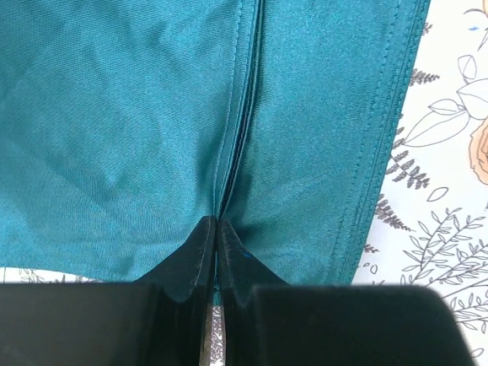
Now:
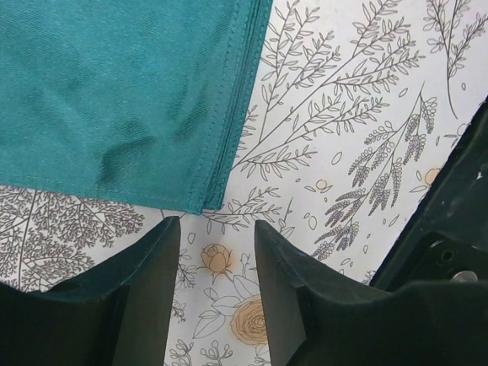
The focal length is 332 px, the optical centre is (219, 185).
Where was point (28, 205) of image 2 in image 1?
hidden
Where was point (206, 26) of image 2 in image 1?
[355, 223]
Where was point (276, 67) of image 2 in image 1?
[420, 262]
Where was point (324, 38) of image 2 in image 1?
[485, 245]
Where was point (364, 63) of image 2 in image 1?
out of view
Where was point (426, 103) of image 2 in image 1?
out of view
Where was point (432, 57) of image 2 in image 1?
out of view
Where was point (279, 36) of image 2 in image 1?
[430, 237]
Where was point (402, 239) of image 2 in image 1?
out of view
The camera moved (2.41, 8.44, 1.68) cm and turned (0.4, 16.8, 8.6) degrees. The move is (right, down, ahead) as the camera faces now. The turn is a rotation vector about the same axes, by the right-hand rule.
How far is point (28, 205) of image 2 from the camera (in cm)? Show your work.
Same point in image 1: hidden, so can't triangulate
Estimated depth ~ 17.3 cm
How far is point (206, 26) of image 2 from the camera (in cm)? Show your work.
Same point in image 1: (355, 223)
Lens distortion: small
Corrected for the turn = (355, 223) rotated by (-0.4, -16.8, -8.6) degrees = (255, 210)
Parallax in y = 210 - 26 = 184 px
Pixels from centre = 210 - 185 = 25 px
Depth = (focal length * move down - pixels from centre * move ahead) / parallax = (332 * 8.44 - 25 * 1.68) / 184 = (2802.08 - 42) / 184 = 2760.08 / 184 = 15.0 cm
